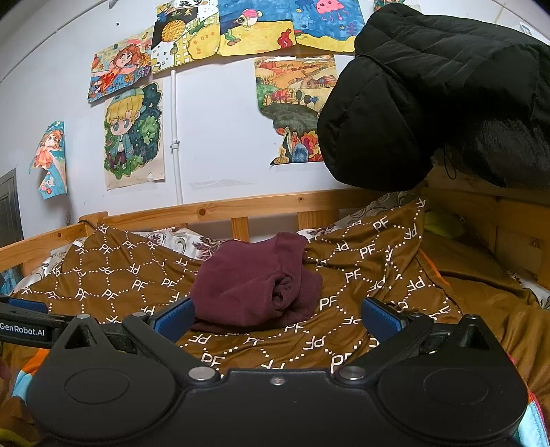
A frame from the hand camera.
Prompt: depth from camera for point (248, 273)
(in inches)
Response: Maybe 20.2 inches.

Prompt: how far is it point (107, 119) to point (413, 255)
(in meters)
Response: Straight line: 1.042 meters.

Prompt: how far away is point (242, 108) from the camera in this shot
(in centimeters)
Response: Maybe 72.3 centimeters.

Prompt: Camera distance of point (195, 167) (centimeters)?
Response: About 76.6 centimeters from the camera.

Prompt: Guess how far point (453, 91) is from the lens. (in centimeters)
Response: Its depth is about 26.0 centimeters.

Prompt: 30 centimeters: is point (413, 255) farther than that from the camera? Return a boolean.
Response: true

